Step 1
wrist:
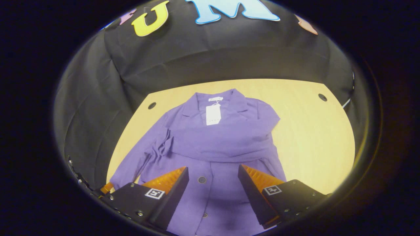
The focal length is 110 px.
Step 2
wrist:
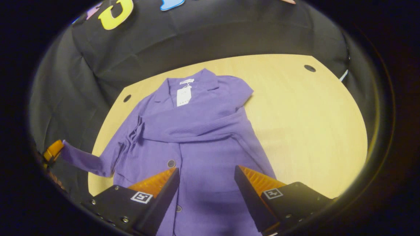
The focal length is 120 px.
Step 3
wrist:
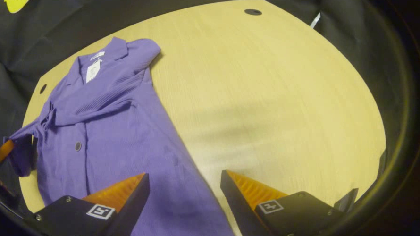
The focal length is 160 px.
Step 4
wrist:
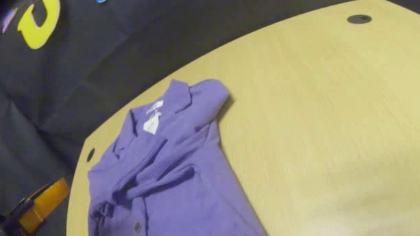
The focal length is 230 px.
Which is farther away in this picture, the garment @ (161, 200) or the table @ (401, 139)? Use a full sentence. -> Comparing the table @ (401, 139) and the garment @ (161, 200), the more distant object is the garment.
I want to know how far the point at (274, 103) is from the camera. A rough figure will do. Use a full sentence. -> As far as I can tell, the point at (274, 103) is 33 centimetres from the camera.
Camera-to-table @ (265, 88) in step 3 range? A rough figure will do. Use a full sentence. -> The distance from the camera to the table @ (265, 88) in step 3 is 24 centimetres.
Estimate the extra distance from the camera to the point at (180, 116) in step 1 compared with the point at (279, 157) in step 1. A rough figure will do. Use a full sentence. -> The point at (180, 116) in step 1 sits deeper in the scene than the point at (279, 157) in step 1, by 18 centimetres.
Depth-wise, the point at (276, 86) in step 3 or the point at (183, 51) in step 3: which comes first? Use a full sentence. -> Comparing the point at (276, 86) in step 3 with the point at (183, 51) in step 3, the nearer to the camera is the point at (276, 86) in step 3.
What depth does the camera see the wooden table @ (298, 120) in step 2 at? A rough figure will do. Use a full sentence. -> The z-distance from the camera to the wooden table @ (298, 120) in step 2 is 22 centimetres.
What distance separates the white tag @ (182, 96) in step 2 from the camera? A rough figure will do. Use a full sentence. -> The depth of the white tag @ (182, 96) in step 2 is 37 centimetres.
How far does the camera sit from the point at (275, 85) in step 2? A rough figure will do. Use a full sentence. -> The camera sees the point at (275, 85) in step 2 at a depth of 32 centimetres.
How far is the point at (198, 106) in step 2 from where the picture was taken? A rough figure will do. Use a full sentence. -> The distance from the camera to the point at (198, 106) in step 2 is 30 centimetres.
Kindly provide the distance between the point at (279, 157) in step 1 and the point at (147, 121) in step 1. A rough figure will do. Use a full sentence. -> The point at (147, 121) in step 1 lies at a distance from the point at (279, 157) in step 1 of about 55 centimetres.
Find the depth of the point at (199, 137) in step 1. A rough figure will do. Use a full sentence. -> Along the camera's viewing axis, the point at (199, 137) in step 1 is 29 centimetres out.
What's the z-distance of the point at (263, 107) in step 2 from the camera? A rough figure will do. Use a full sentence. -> The point at (263, 107) in step 2 appears at a camera distance of 28 centimetres.
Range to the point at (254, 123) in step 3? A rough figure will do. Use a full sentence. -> Looking through the camera, the point at (254, 123) in step 3 is about 22 centimetres away.
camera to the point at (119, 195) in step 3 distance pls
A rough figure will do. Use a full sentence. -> The range from the camera to the point at (119, 195) in step 3 is 9 centimetres.
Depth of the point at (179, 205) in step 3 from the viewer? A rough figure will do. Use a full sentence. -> The z-distance from the camera to the point at (179, 205) in step 3 is 17 centimetres.
